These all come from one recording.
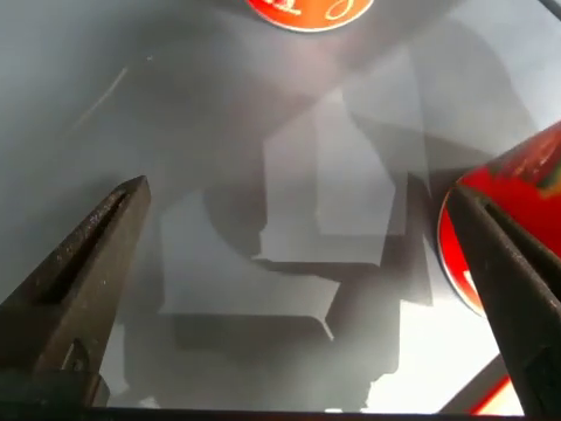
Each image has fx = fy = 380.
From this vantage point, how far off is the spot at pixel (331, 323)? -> Close to 14.0 centimetres.
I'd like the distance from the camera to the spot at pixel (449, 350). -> Looks like 14.2 centimetres.
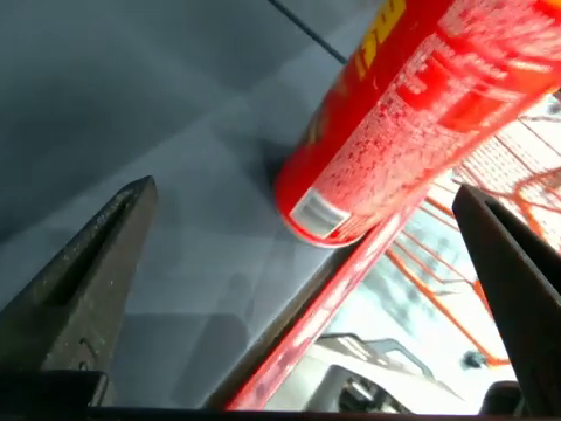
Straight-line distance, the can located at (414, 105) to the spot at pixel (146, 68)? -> Close to 18.9 centimetres.
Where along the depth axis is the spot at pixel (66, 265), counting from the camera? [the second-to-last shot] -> It's roughly 8.8 centimetres from the lens.
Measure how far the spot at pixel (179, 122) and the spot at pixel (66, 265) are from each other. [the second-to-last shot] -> ~8.5 centimetres
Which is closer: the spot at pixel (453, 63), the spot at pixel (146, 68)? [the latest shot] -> The spot at pixel (453, 63) is closer.
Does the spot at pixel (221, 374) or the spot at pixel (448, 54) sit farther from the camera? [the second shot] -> I think the spot at pixel (221, 374).
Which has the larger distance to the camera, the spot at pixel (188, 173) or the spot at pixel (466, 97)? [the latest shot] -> That would be the spot at pixel (188, 173).
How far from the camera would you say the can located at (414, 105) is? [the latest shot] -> Close to 13.0 centimetres.
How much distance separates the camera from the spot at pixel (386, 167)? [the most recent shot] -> It's about 15.8 centimetres away.
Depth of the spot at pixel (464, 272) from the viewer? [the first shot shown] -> Close to 13.5 centimetres.
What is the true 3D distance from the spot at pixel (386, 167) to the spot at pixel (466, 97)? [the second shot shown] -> Just about 4.5 centimetres.
